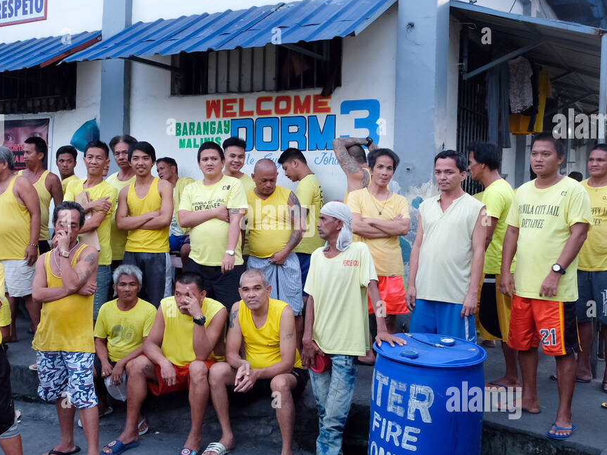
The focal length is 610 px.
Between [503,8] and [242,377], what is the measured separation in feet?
22.3

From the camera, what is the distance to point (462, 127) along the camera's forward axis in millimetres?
6917

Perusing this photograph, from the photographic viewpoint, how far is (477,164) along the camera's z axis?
4.76 metres

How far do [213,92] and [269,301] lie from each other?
139 inches

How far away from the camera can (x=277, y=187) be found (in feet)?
18.4

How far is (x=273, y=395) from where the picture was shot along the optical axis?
13.4ft

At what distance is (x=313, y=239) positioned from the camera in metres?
5.71

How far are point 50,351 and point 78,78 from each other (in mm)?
5121

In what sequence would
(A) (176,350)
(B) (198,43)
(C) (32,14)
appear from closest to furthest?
1. (A) (176,350)
2. (B) (198,43)
3. (C) (32,14)

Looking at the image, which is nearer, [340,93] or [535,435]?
[535,435]

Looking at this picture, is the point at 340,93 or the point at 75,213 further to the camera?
the point at 340,93

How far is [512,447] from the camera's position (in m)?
4.04

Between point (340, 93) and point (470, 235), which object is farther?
point (340, 93)

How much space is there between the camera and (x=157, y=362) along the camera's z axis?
450cm

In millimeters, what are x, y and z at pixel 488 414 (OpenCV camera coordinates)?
(1277, 1297, 4230)

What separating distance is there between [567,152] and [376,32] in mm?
6875

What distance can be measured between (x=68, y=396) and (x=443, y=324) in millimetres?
2648

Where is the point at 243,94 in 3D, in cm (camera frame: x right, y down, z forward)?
(-67, -149, 689)

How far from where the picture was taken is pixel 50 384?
412cm

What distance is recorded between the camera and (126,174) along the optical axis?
600 centimetres

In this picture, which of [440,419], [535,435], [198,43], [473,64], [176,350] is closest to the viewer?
[440,419]

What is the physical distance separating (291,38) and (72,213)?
248 centimetres

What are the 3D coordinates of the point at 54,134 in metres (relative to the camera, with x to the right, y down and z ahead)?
(-3.39, -1.27, 8.22)
